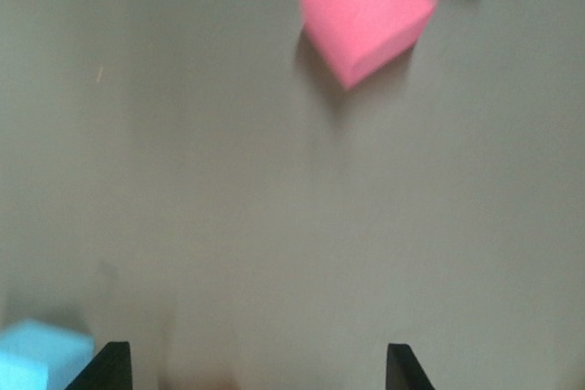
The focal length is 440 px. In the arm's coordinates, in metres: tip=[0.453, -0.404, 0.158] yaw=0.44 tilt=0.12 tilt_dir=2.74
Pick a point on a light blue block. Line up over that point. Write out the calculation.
Light blue block: pixel (29, 359)
Where the gripper would land: (290, 285)
Error right in the picture ~ -0.181 m
Error up in the picture ~ -0.043 m
Picture right, in the arm's axes = (cos(yaw), sin(yaw)) = (cos(0.44), sin(0.44)) = (0.905, 0.426)
Picture up, in the arm's axes = (-sin(yaw), cos(yaw)) = (-0.426, 0.905)
Move = error right * picture right + error up * picture up = -0.181 * (0.905, 0.426) + (-0.043) * (-0.426, 0.905) = (-0.145, -0.116) m
Goal = tip + move = (0.453, -0.404) + (-0.145, -0.116) = (0.308, -0.520) m
Length of the move = sqrt((-0.145)**2 + (-0.116)**2) = 0.186 m
Lined up already (within 0.02 m)? 0.186 >= 0.02, so no
